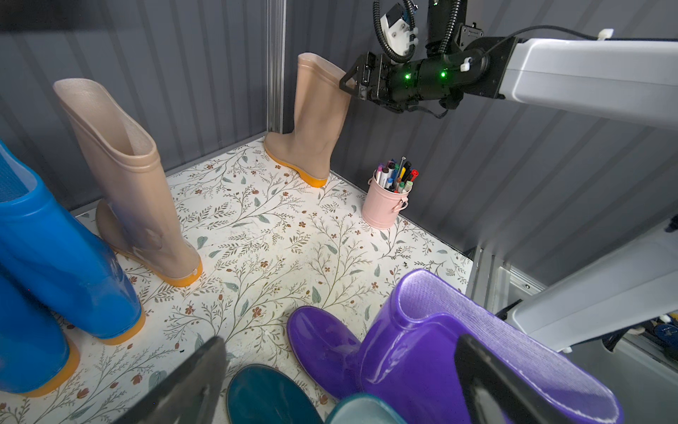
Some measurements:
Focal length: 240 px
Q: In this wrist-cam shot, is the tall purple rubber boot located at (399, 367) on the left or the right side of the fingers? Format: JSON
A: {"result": "right"}
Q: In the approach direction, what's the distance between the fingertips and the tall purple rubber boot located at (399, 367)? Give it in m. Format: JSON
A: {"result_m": 0.073}
